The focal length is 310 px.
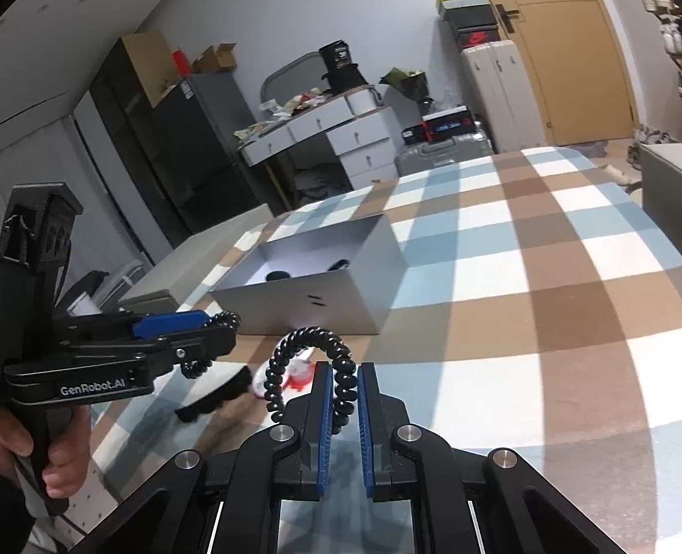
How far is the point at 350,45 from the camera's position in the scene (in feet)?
5.423

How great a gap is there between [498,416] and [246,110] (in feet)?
8.322

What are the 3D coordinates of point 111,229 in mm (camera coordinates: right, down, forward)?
(-2487, -541, 2673)

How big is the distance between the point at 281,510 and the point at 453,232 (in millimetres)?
312

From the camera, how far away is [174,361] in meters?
0.144

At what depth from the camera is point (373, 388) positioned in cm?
9.9

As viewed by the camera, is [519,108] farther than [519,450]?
Yes

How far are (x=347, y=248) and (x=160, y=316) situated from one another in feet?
0.652

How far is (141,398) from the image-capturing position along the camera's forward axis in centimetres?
31.7

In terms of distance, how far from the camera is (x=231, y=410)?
0.781 ft

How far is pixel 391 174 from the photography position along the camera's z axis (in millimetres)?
1703

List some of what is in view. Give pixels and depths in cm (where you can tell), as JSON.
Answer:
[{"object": "box", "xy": [317, 304], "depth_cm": 25.4}, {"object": "hair tie", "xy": [308, 333]}]

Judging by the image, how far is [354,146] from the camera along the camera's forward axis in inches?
65.29

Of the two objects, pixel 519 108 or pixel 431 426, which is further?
pixel 519 108

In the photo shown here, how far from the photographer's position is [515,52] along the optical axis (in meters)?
1.017

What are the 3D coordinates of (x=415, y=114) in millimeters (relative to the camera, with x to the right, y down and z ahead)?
(475, -1058, 1779)

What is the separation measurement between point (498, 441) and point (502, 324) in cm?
9.0

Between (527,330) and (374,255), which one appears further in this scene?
(374,255)
